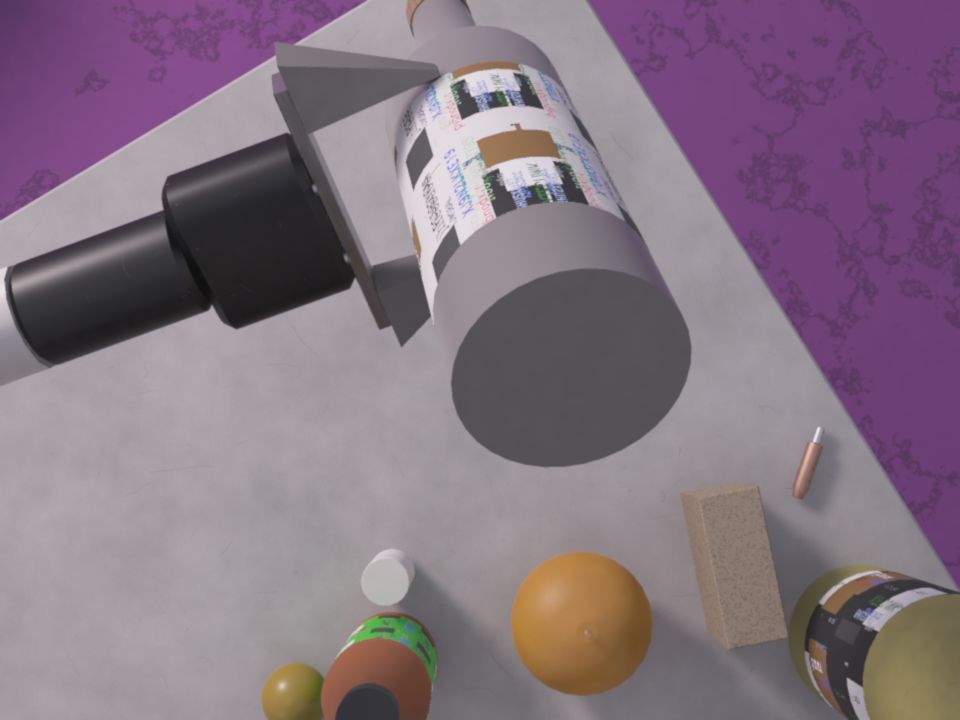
### Estimate the distance between the camera and the bottle at (528, 252). Answer in a sentence.
The depth is 401 millimeters.

### I need to know which is nearer the camera, the cylinder at (388, 577) or point (466, 226). Answer in a sentence.
Point (466, 226) is closest.

### The box at (734, 565) — depth? Tell me briefly.
Looks like 738 millimeters.

